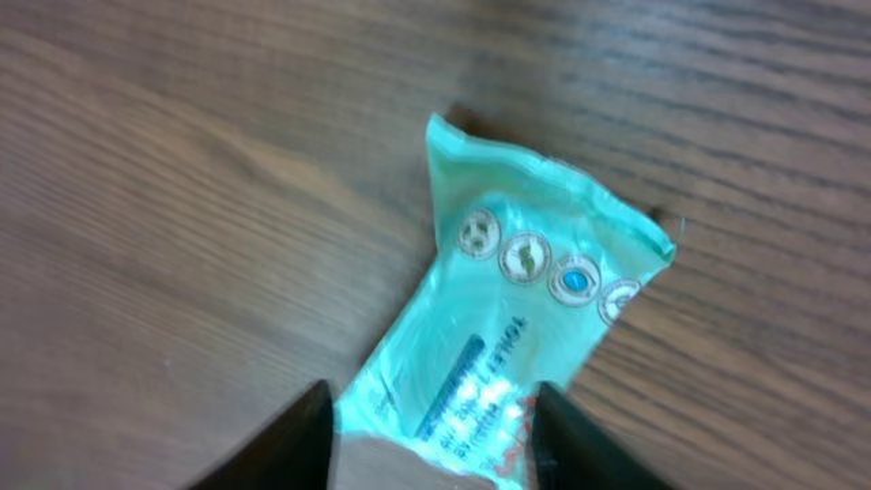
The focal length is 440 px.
range to the teal wipes packet (centimetres) = 11
sideways offset of the teal wipes packet from fingertips (centimetres) = right by 3
